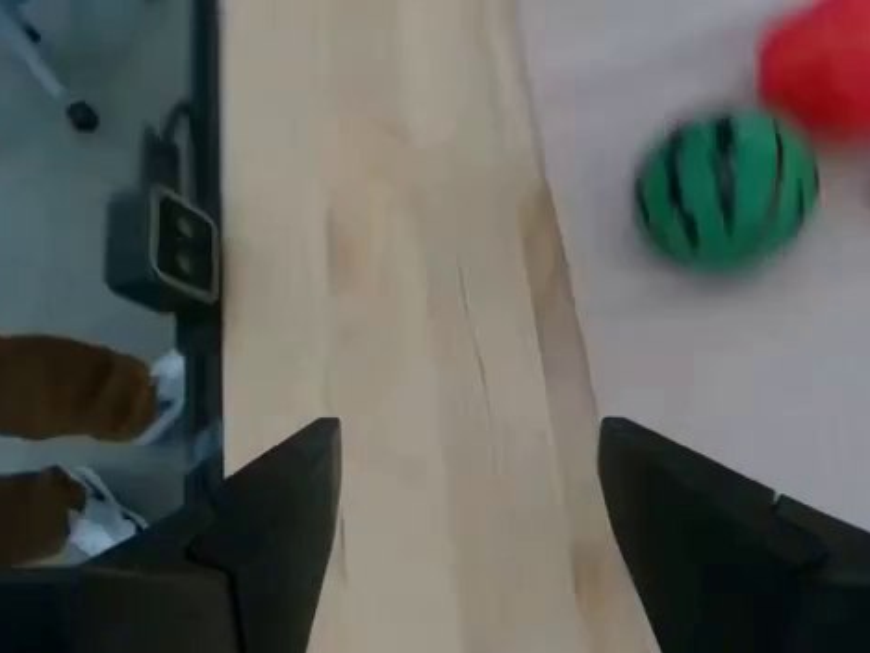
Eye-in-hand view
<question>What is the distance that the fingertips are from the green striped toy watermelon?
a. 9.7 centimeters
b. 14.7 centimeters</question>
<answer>b</answer>
